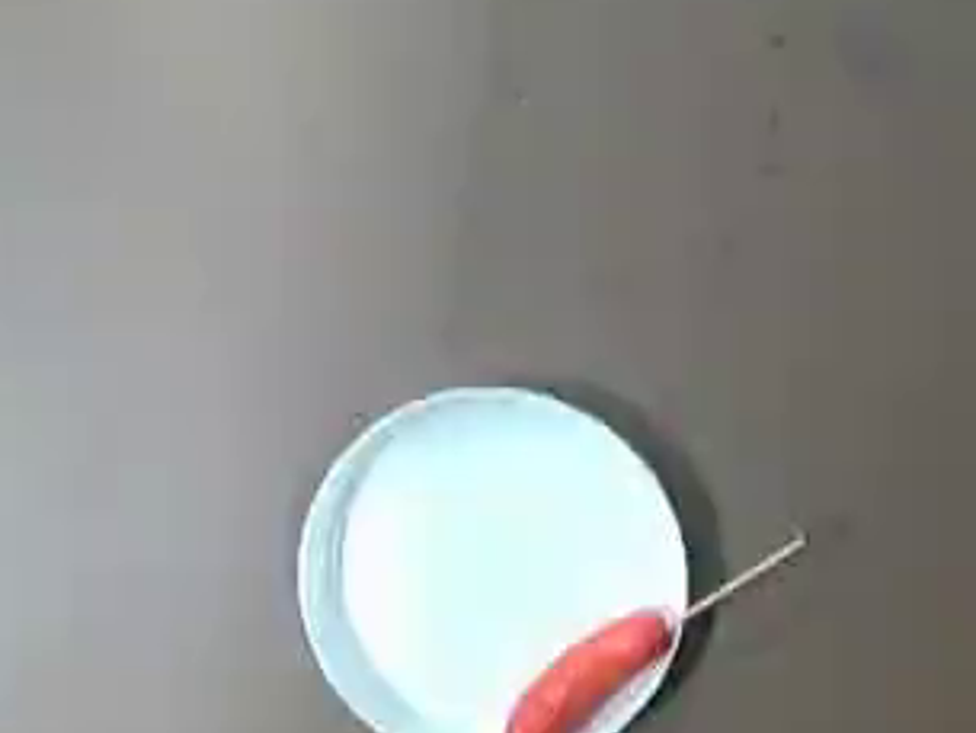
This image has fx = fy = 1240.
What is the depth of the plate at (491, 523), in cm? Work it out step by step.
True size: about 18.1 cm
Opposite edges: (347, 702), (609, 430)
Size in the image = sqrt((609 - 347)^2 + (702 - 430)^2) = 378 px
Depth = focal length * true size / size in the image = 1240 * 18.1 / 378 = 59.4 cm
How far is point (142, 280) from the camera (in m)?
0.58
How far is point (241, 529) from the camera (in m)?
0.60
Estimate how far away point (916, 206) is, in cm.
56.5
